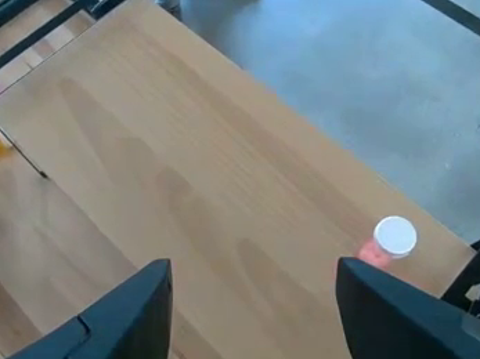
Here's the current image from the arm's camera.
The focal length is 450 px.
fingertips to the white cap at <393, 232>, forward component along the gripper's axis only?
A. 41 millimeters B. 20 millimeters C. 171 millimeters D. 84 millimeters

C

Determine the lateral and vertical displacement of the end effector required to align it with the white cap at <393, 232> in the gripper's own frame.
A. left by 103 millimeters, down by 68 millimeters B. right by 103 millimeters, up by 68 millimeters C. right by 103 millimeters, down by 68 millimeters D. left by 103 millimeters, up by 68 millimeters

C

